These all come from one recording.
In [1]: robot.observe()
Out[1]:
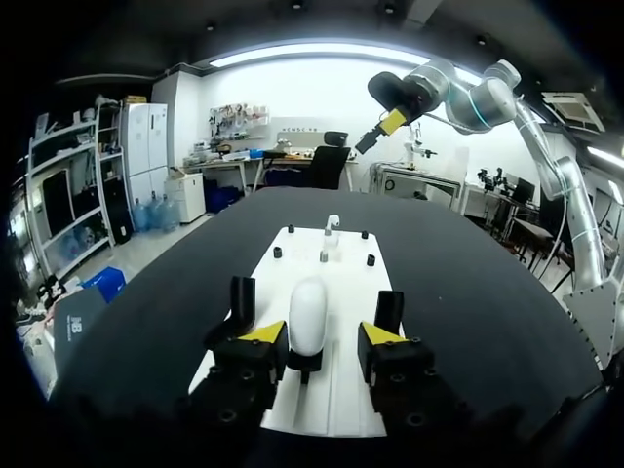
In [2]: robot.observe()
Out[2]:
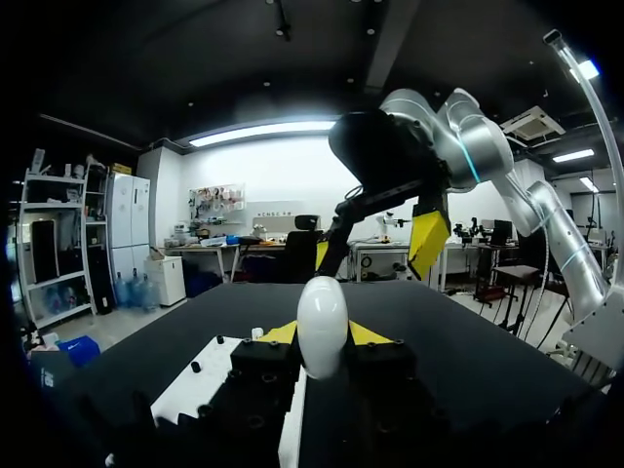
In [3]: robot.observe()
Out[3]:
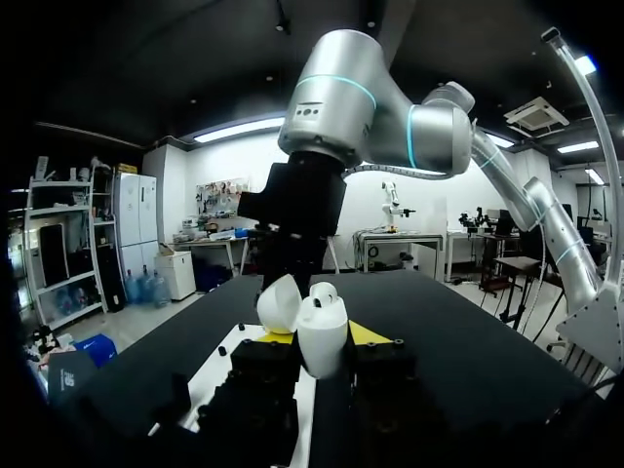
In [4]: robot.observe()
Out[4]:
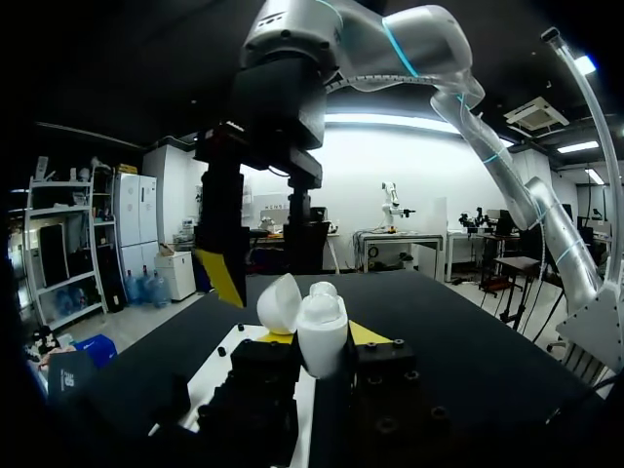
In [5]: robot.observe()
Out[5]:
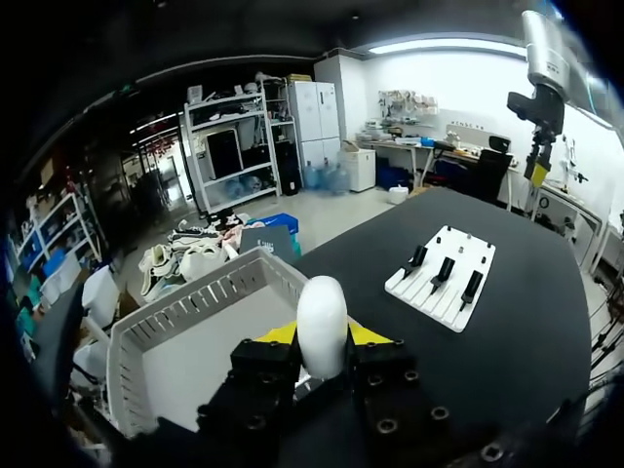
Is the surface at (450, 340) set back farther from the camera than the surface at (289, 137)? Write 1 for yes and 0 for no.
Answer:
0
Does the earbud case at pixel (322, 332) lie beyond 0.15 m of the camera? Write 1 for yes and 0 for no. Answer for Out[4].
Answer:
0
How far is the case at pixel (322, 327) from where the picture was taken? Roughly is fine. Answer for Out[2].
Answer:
Close to 0.10 m.
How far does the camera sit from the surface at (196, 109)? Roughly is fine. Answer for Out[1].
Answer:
I'd estimate 2.53 m.
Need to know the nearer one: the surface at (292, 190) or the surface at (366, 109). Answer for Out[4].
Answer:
The closer one is the surface at (366, 109).
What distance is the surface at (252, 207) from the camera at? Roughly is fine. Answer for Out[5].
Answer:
Approximately 2.95 m.
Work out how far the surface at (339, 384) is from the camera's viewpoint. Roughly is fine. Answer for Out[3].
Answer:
That's 0.21 m.
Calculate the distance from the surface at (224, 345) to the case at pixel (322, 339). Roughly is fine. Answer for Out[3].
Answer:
About 0.27 m, straight-line.
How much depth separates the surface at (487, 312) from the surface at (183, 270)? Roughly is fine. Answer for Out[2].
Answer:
Depth difference is 0.82 m.
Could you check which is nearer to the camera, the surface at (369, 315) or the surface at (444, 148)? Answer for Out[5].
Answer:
The surface at (369, 315) is the nearer one.
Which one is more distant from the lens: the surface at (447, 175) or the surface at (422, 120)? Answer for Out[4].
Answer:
The surface at (447, 175).
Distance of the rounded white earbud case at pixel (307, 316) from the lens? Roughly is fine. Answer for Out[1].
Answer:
Roughly 0.11 m from the viewpoint.
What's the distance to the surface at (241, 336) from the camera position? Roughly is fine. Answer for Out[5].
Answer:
0.28 m, roughly.
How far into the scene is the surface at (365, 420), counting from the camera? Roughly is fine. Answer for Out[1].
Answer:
That's 0.09 m.
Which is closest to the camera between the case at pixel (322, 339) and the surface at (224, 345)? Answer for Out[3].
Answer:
The case at pixel (322, 339) is in front.
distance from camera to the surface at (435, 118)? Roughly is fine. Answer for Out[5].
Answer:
About 2.44 m from the camera.
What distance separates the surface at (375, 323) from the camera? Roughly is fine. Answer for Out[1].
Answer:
Close to 0.15 m.
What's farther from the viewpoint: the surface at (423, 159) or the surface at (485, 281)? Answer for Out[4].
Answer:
My answer is the surface at (423, 159).
